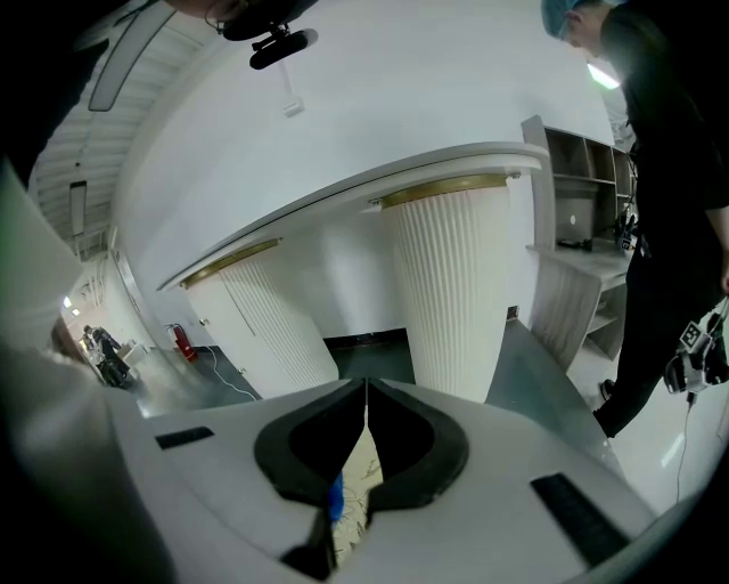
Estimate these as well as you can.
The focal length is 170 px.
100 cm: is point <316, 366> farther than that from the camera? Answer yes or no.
No
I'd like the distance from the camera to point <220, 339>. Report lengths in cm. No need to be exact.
48 cm
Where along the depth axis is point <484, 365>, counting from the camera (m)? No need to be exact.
0.40 m
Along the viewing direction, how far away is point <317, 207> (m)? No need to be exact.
0.26 m
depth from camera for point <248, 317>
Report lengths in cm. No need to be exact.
48 cm
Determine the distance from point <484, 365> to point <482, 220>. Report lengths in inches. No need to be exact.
15 in
